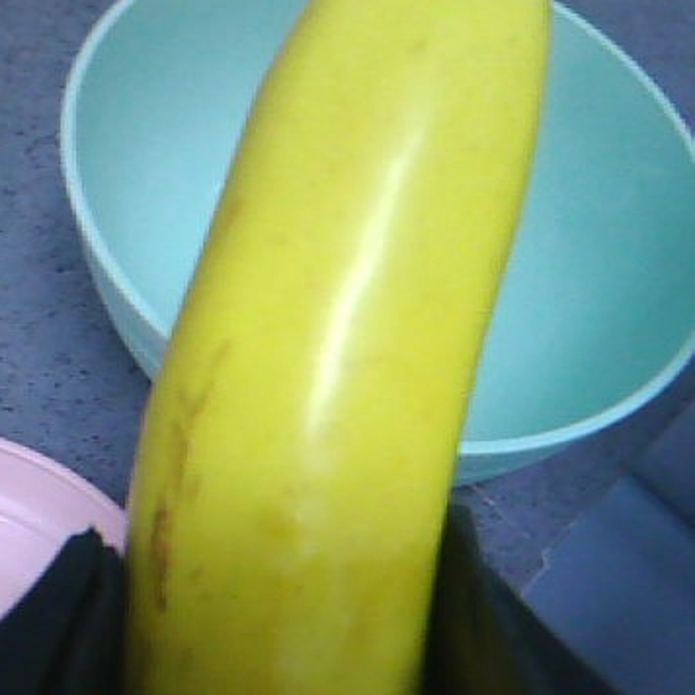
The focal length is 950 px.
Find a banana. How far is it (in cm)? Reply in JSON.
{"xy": [309, 407], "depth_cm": 10.5}
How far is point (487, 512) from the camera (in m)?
0.33
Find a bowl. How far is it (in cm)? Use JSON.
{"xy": [612, 280], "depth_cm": 31.5}
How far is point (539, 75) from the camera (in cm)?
12.3
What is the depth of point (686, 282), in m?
0.28
